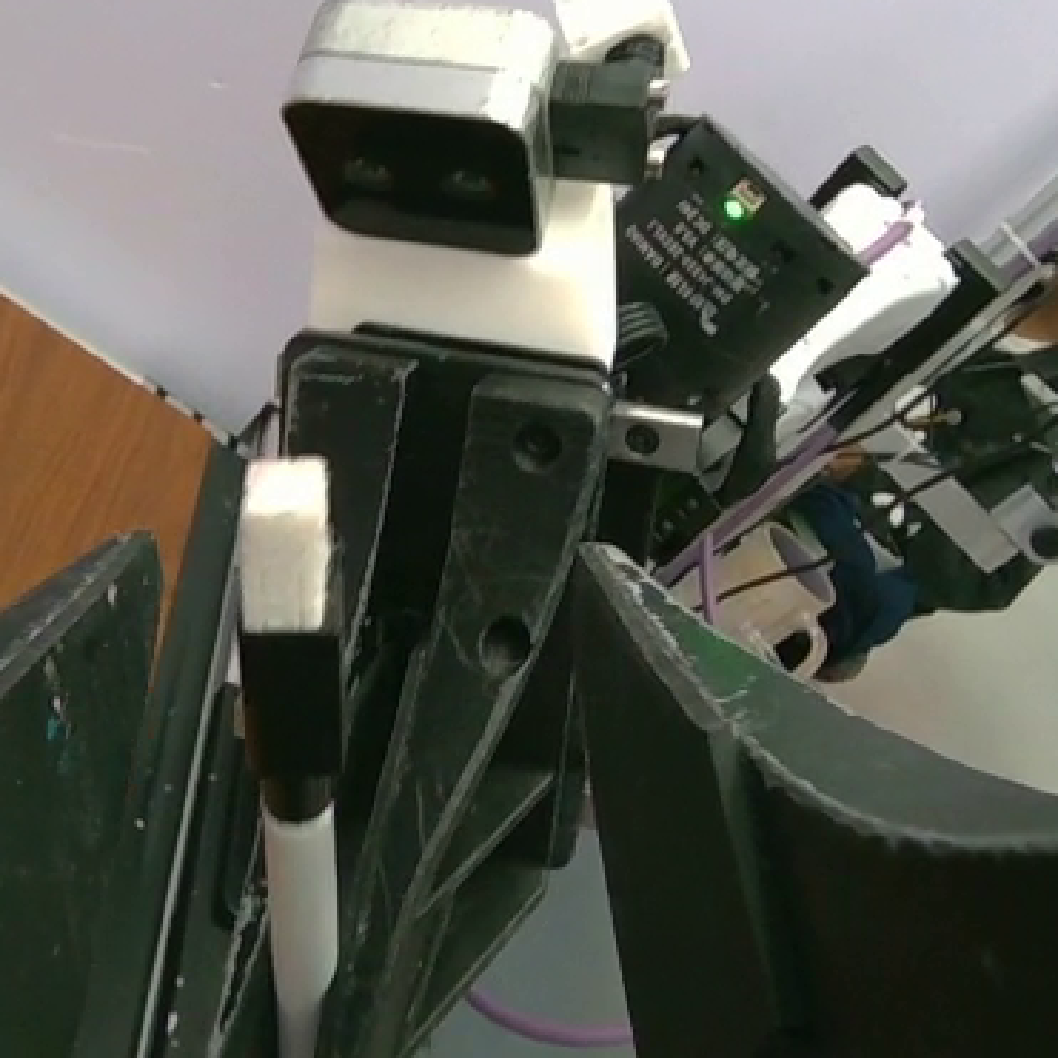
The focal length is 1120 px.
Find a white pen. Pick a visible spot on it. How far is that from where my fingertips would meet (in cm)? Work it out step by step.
Where the fingertips would meet: pixel (361, 567), depth ≈ 14.8 cm
White pen: pixel (286, 628), depth ≈ 12.5 cm
Ahead = object depth - fingertip depth = 12.5 - 14.8 = -2.3 cm
Right of the fingertips ≈ -0.7 cm
Down from the fingertips ≈ 0.3 cm
Total distance = √(ahead² + right² + down²) = √((-2.3)² + (-0.7)² + 0.3²) = 2.4 cm
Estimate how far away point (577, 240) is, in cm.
19.9
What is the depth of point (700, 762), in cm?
8.1
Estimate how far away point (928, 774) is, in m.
0.075
